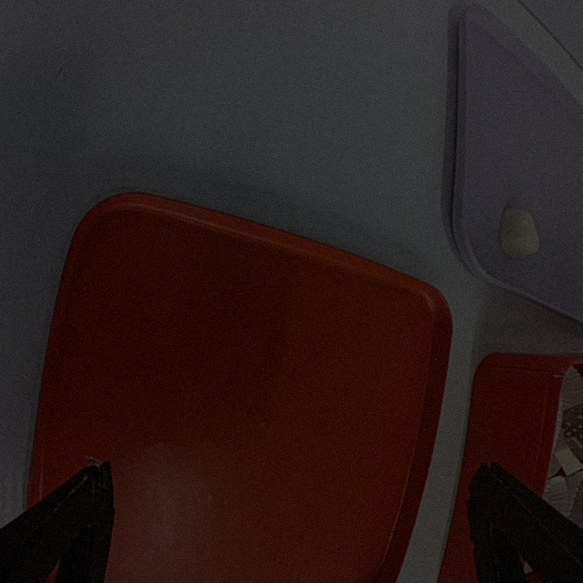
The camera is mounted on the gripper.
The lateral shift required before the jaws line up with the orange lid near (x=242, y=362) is 2.0 centimeters to the left.
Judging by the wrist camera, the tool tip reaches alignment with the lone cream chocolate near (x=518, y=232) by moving up.
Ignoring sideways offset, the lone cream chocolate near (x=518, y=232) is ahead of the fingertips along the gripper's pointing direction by 17.2 centimeters.
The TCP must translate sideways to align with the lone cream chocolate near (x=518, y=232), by 14.7 centimeters to the right.
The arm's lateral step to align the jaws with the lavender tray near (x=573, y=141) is 27.4 centimeters to the right.
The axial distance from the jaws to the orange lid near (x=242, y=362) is 7.5 centimeters.
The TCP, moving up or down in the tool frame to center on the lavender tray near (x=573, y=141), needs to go 7.1 centimeters up.
